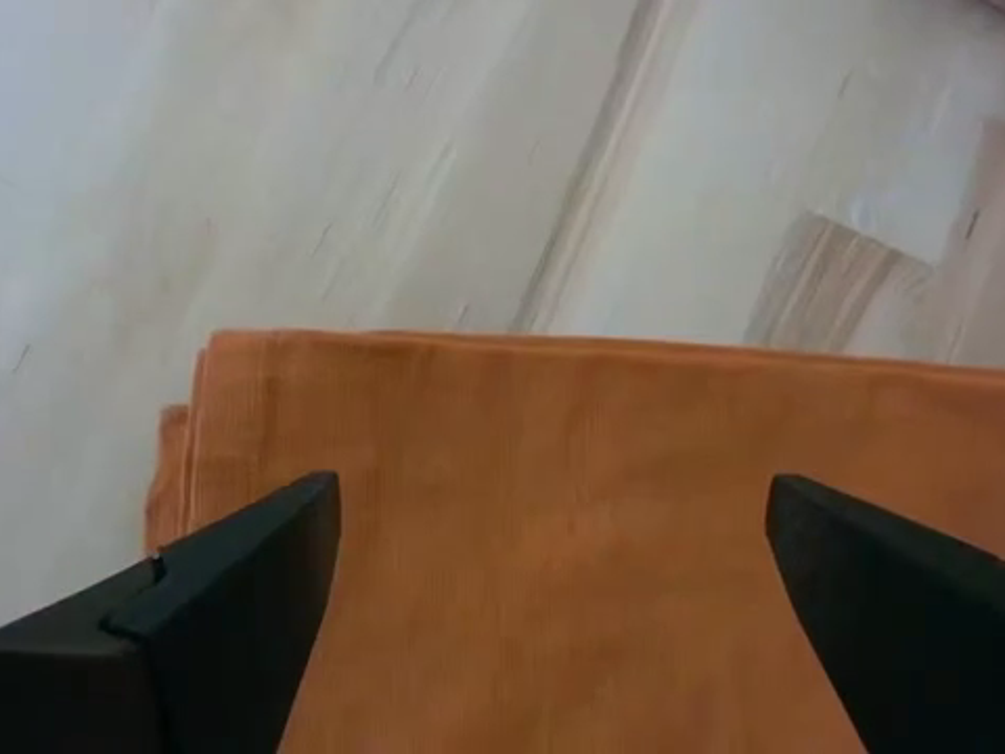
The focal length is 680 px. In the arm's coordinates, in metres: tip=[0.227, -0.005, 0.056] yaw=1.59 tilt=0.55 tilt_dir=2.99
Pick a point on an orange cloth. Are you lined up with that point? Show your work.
Orange cloth: at (562, 614)
Where the gripper would land: (518, 506)
Offset right in the image ≈ 0.011 m
Offset up in the image ≈ -0.024 m
Image right, in the arm's axes = (cos(yaw), sin(yaw)) = (cos(1.59), sin(1.59)) = (-0.019, 1.000)
Image up, in the arm's axes = (-sin(yaw), cos(yaw)) = (-1.000, -0.019)
Move = offset right × image right + offset up × image up = 0.011 × (-0.019, 1.000) + (-0.024) × (-1.000, -0.019) = (0.024, 0.011) m
Target = tip + move = (0.227, -0.005) + (0.024, 0.011) = (0.251, 0.006) m
Distance to move = √(0.024² + 0.011²) = 0.026 m
Lined up (within 0.02 m)? 0.026 ≥ 0.02, so no
